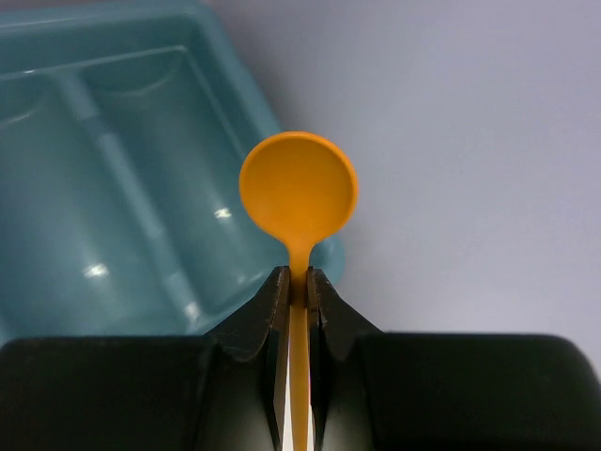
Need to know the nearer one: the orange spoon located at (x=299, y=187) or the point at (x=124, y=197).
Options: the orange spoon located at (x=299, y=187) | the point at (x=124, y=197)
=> the orange spoon located at (x=299, y=187)
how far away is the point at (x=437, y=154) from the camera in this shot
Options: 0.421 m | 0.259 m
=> 0.259 m
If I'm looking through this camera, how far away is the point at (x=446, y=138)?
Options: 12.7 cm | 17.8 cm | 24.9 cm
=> 24.9 cm
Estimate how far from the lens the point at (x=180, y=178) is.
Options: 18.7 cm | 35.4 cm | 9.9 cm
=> 35.4 cm
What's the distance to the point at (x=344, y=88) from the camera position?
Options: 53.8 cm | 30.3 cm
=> 30.3 cm
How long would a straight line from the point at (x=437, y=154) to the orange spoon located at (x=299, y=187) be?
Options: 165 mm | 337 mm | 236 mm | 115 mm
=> 165 mm
